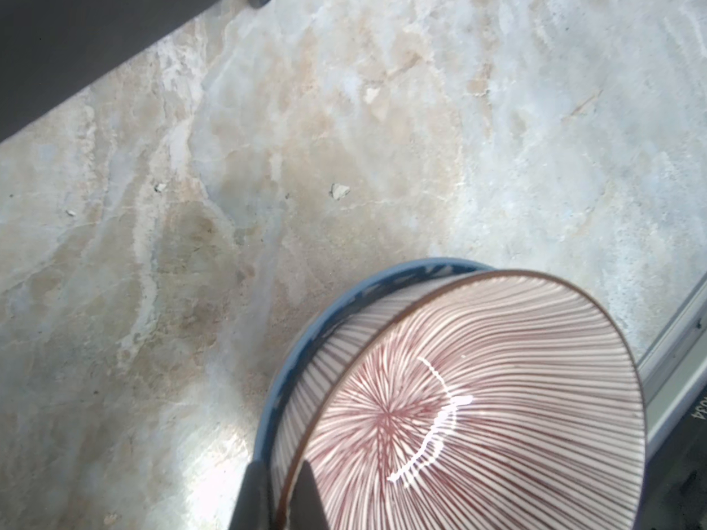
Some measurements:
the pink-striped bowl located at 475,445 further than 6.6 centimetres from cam Yes
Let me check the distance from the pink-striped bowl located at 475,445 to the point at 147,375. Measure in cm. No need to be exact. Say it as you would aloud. Thirteen centimetres
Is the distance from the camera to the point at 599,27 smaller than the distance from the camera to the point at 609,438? No
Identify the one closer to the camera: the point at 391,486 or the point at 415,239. The point at 391,486
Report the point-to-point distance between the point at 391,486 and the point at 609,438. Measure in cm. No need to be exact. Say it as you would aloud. Seven centimetres
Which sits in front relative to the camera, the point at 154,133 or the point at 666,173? The point at 154,133
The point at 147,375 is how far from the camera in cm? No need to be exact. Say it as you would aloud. Fourteen centimetres
